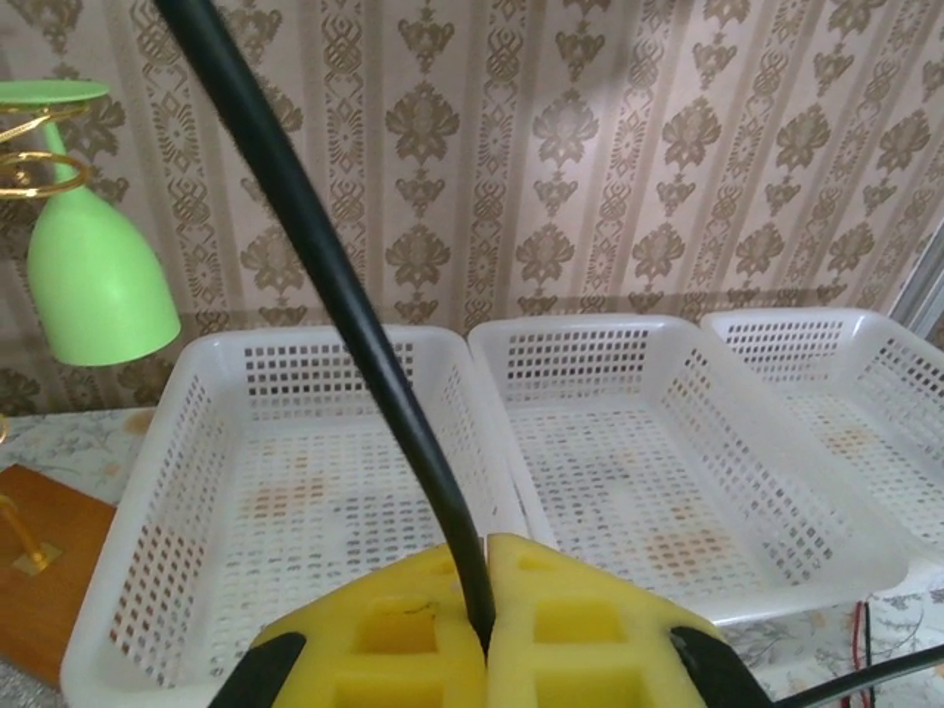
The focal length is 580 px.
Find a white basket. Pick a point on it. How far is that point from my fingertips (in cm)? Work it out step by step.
Where the fingertips would meet: at (488, 565), depth ≈ 9.4 cm
White basket: at (664, 478), depth ≈ 58.0 cm
Ahead = object depth - fingertip depth = 58.0 - 9.4 = 48.6 cm
Right of the fingertips ≈ 18.8 cm
Down from the fingertips ≈ 9.1 cm
Straight-line distance = √(ahead² + right² + down²) = √(48.6² + 18.8² + 9.1²) = 52.9 cm
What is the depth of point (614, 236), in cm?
64.6
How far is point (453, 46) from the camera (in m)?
0.497
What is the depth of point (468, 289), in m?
0.641
